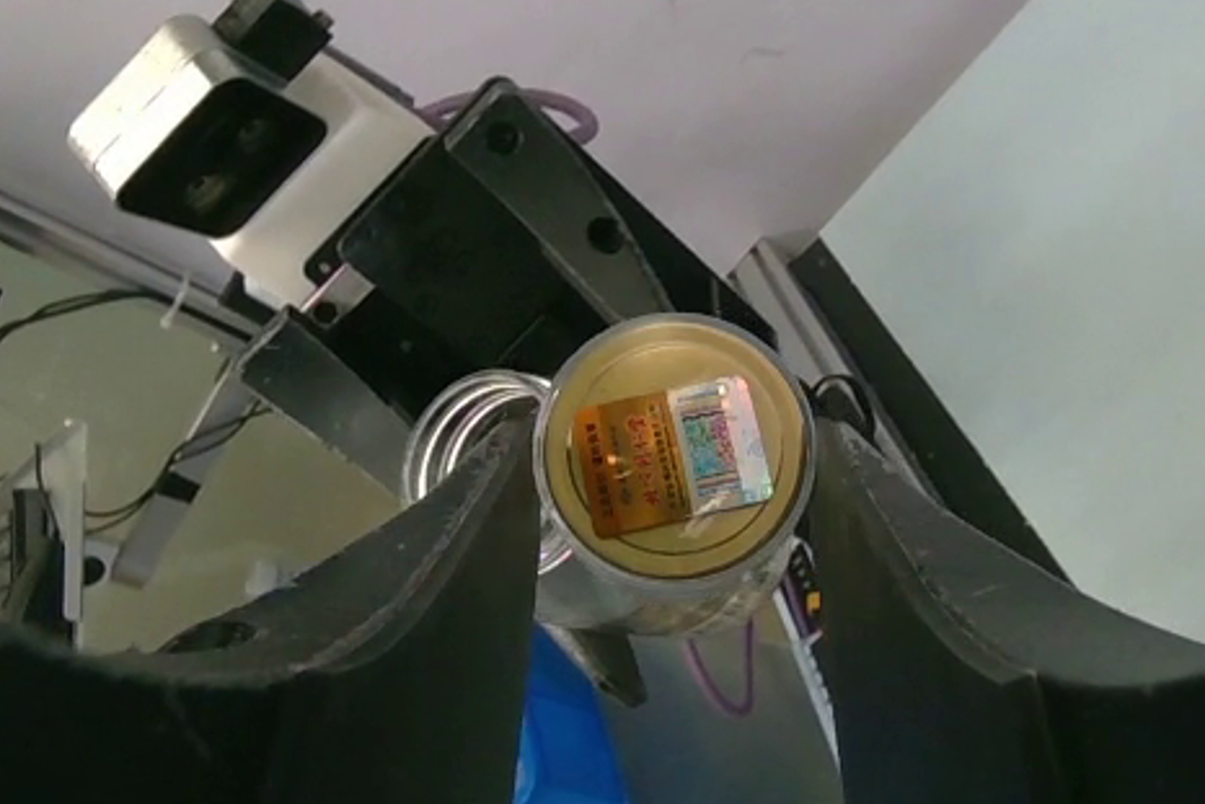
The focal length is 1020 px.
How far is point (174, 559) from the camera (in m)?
0.984
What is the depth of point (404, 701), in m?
0.075
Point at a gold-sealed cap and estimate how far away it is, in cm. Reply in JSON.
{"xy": [665, 358], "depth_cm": 14.5}
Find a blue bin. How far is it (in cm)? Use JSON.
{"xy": [567, 784], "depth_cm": 64.9}
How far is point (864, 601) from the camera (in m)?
0.107
